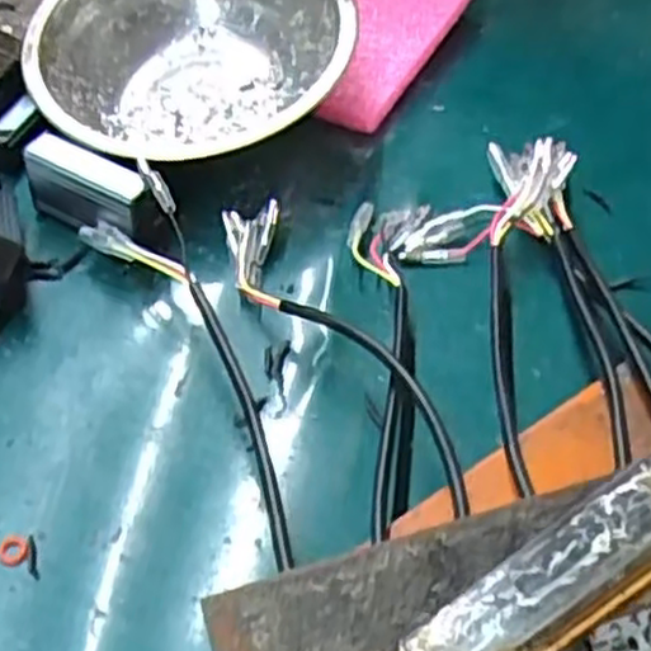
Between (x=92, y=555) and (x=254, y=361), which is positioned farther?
(x=254, y=361)

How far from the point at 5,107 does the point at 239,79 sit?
0.098 metres

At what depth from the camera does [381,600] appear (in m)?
0.207

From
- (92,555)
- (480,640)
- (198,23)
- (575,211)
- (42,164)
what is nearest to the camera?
(480,640)

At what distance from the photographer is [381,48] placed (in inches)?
15.84

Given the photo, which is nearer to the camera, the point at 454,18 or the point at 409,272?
the point at 409,272

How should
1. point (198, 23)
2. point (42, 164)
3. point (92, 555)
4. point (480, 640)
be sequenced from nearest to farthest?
point (480, 640) < point (92, 555) < point (42, 164) < point (198, 23)

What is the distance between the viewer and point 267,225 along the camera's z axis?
0.334 metres

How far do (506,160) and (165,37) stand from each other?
0.533ft

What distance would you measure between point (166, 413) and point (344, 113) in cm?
16.3

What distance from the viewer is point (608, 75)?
0.425 meters

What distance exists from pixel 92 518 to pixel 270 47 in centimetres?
22.4

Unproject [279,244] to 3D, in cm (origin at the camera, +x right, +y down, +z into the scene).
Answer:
(-1.7, -3.0, 34.0)

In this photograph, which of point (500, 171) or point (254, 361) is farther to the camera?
point (500, 171)

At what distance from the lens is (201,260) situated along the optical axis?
33.9cm

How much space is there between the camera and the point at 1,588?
0.252 m

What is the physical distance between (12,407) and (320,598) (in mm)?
137

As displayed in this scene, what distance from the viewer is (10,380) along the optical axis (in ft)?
0.981

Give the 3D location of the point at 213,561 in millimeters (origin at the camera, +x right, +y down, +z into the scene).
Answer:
(-32, 67, 260)

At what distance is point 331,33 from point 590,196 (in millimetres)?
121

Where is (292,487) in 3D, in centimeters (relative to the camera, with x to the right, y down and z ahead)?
(-1.0, 4.9, 27.5)

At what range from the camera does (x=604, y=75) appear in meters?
0.426

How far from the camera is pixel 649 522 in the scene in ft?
0.539
